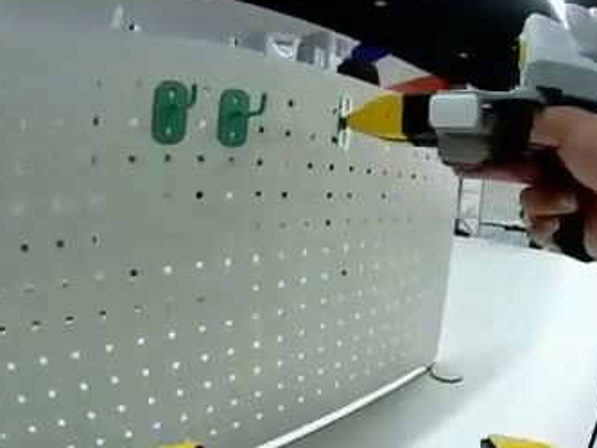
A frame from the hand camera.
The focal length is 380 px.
Find which of the pegboard @ column 85, row 280 and the table @ column 515, row 352 lies farther from the camera. Answer: The table
At what distance from the camera does the spot at column 164, row 90 appear? Answer: About 242 mm
Please determine how far apart the spot at column 400, row 174 and the table @ column 515, row 352 are. Answer: About 410 mm
distance camera the spot at column 287, row 95 Answer: About 306 mm
Quick one: depth of the spot at column 278, row 344? Answer: About 335 mm
Which is nearer to the camera, would you say: the spot at column 545, row 219 or the spot at column 418, row 221? Answer: The spot at column 545, row 219
is the spot at column 400, row 174 nearer to camera compared to the spot at column 271, row 24 Answer: Yes
how far is it the pegboard @ column 85, row 280 to the spot at column 164, row 90 Answer: About 138 mm
